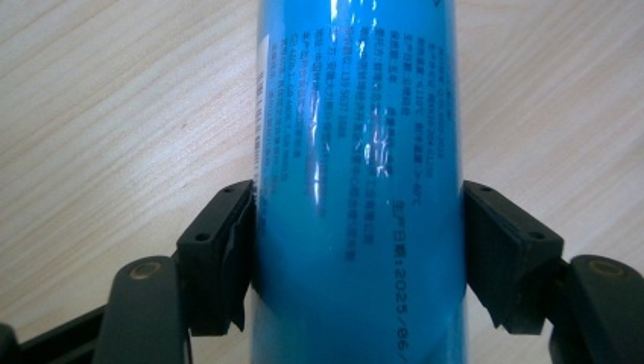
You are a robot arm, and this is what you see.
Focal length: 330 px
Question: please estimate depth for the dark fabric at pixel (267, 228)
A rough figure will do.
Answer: I'd need a view that shows the dark fabric, and this one doesn't.

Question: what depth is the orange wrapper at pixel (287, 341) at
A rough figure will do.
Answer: This image doesn't seem to have an orange wrapper in it.

